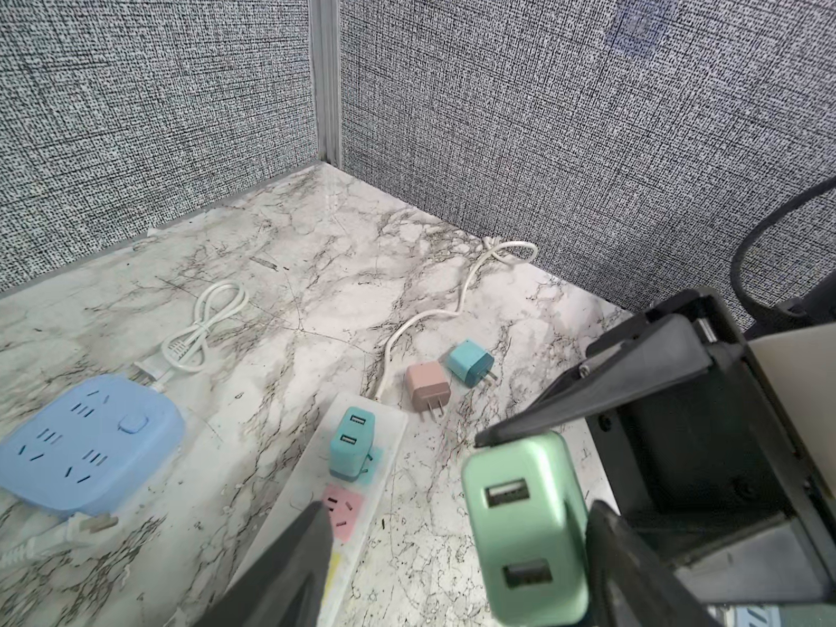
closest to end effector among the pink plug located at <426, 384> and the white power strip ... The white power strip.
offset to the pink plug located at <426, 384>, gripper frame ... 2.6 cm to the left / 14.9 cm down / 25.2 cm forward.
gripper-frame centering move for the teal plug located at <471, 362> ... 2.5 cm to the right / 14.8 cm down.
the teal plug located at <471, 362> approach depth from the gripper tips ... 29.0 cm.
